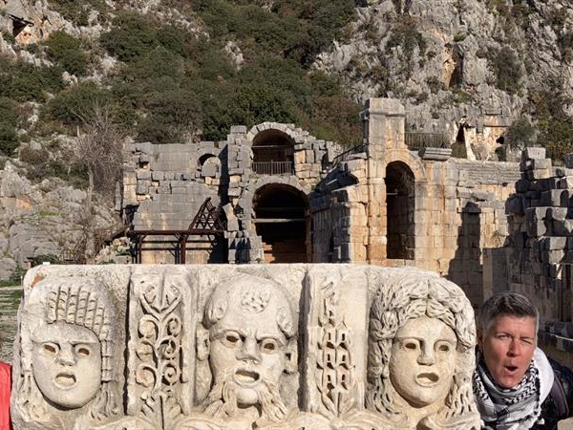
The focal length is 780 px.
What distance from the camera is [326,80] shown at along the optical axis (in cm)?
5245

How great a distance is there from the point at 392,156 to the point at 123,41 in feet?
126

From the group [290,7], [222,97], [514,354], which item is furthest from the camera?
[290,7]

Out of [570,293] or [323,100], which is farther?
[323,100]

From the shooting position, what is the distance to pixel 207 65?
5390cm

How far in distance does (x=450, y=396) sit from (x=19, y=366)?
2.35 metres

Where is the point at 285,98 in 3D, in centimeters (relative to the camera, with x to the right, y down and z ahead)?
(-8, -651, 4393)

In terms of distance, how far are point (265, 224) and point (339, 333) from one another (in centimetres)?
2524

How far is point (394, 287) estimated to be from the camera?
14.4ft

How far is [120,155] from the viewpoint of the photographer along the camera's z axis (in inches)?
1701

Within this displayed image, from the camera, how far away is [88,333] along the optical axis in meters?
4.21

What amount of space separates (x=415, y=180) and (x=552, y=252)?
25.0 ft

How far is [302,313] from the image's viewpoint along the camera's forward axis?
4475mm

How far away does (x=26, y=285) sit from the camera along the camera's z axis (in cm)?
434

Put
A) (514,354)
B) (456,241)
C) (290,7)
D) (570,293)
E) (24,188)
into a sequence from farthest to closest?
1. (290,7)
2. (24,188)
3. (456,241)
4. (570,293)
5. (514,354)

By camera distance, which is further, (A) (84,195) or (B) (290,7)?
(B) (290,7)

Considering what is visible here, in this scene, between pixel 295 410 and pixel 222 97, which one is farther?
pixel 222 97

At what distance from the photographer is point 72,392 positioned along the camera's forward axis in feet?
13.7

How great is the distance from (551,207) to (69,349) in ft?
32.1

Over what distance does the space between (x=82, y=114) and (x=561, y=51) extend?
31.3 metres

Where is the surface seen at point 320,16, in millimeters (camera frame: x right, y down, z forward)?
(2512, -14726, 58324)

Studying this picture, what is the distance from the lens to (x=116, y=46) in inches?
2103

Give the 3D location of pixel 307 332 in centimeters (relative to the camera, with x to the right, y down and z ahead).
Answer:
(11, 65, 437)
